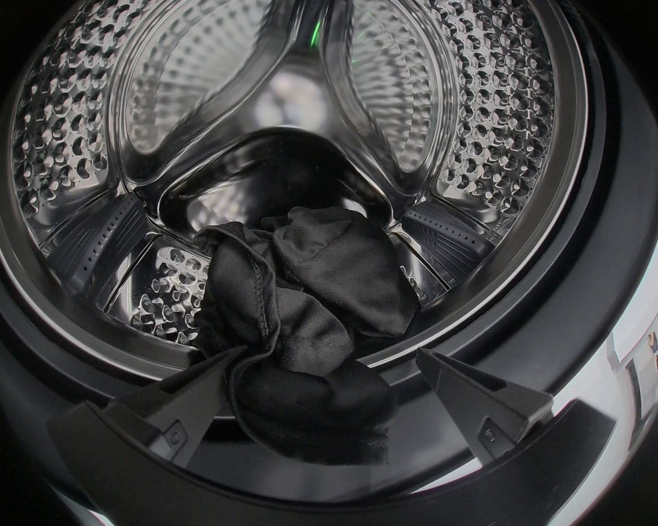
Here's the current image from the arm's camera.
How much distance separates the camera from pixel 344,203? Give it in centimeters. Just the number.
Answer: 27.3
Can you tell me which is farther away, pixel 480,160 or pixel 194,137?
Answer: pixel 480,160
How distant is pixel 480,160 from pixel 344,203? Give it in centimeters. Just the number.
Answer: 21.6
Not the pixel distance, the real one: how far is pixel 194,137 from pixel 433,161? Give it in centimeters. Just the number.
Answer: 35.7
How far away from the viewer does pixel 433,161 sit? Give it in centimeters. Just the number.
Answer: 25.8
